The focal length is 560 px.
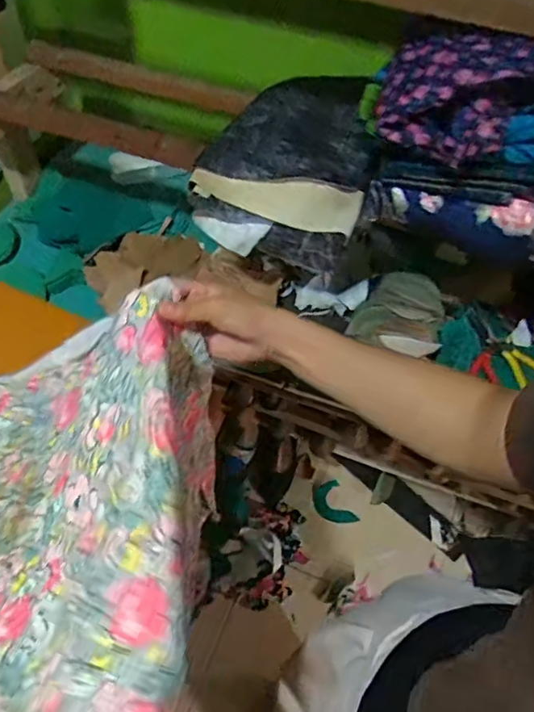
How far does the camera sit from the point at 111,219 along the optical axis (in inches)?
37.74

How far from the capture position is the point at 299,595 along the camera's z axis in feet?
3.942

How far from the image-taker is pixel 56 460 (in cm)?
53.9

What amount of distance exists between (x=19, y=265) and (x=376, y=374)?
68.9 cm

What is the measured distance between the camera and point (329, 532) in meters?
1.281

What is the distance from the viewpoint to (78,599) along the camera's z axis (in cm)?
41.6

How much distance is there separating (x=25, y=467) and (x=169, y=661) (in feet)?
0.969

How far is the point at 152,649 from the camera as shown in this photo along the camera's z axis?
0.356m

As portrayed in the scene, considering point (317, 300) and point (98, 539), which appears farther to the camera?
point (317, 300)

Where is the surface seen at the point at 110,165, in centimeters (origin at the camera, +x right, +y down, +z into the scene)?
(-28.8, -34.8, 100.8)

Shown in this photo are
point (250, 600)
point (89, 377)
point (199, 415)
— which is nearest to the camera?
point (89, 377)

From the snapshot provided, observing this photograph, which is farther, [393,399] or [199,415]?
[199,415]

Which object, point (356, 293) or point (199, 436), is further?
point (356, 293)

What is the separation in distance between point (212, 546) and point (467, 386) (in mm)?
916

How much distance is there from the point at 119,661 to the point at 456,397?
0.301 m

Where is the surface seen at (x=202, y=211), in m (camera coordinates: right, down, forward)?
(-0.080, -0.177, 0.676)

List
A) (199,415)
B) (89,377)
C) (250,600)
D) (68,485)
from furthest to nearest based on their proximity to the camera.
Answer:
(250,600)
(199,415)
(89,377)
(68,485)

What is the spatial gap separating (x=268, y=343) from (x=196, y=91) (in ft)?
1.718

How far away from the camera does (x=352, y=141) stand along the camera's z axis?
667mm

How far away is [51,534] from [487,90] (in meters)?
0.553

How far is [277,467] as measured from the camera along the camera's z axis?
1.357 meters

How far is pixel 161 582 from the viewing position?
0.371m

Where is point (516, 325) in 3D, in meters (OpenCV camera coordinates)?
(0.383, -0.046, 0.868)
